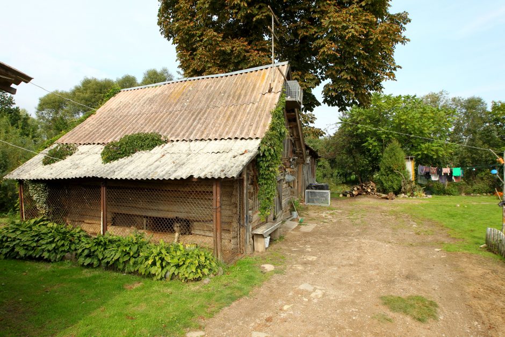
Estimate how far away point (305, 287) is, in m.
5.961
